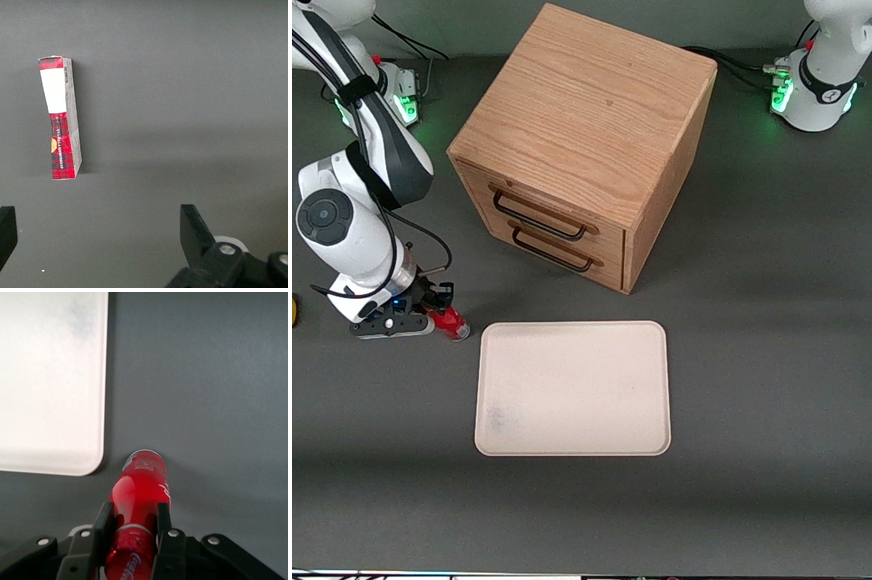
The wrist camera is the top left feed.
How long is the red-and-grey carton seen at (61, 118), measured along its longest visible side?
A) 21.0cm B) 12.2cm
A) 21.0cm
camera to the red-and-grey carton seen at (61, 118) distance pls
A) 109.9cm B) 47.0cm C) 71.9cm
B) 47.0cm
